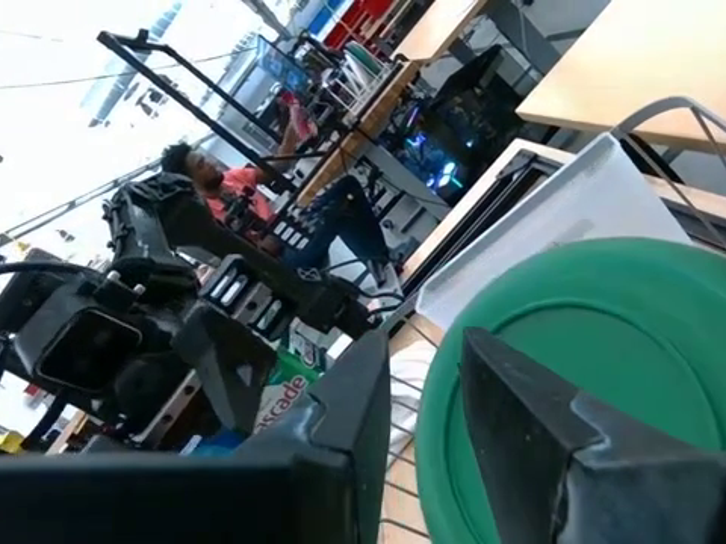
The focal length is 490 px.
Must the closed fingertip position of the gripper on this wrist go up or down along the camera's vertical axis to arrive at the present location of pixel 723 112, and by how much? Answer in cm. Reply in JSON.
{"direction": "up", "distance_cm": 18.8}

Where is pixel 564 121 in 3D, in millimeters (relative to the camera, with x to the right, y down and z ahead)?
(338, -251, 807)

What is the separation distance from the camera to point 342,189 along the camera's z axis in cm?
266.3

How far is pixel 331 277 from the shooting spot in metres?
0.779

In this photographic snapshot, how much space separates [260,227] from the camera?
2571 millimetres

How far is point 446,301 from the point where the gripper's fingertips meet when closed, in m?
0.321

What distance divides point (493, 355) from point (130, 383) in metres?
0.263

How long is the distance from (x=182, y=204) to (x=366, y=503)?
609 mm

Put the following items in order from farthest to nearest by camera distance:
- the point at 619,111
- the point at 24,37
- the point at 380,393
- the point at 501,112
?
the point at 24,37
the point at 501,112
the point at 619,111
the point at 380,393

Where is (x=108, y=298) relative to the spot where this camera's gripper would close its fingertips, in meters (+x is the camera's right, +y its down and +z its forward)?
(-0.162, -0.004, 0.179)

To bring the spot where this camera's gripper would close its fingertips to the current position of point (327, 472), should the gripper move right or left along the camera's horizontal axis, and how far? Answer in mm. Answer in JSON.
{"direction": "left", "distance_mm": 17}

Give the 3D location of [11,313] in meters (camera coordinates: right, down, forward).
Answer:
(-0.222, 0.026, 0.313)

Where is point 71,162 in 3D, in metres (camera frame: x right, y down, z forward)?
(-2.635, -0.994, 4.500)

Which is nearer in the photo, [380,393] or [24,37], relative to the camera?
[380,393]

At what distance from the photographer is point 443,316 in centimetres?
42.0

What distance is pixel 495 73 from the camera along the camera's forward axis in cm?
292.9

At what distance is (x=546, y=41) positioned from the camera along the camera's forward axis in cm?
247.5

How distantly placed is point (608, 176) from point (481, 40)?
3300mm

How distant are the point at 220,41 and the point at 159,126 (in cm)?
101.1

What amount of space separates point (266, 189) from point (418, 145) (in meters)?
1.121

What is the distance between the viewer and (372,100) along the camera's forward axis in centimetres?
244.0

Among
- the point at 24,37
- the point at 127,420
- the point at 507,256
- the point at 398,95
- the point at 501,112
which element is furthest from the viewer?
the point at 24,37

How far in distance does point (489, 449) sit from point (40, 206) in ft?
17.402

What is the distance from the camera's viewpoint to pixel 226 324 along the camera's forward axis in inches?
11.36

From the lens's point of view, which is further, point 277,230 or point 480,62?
point 480,62

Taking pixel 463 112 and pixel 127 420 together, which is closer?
pixel 127 420

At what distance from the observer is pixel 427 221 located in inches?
131.10
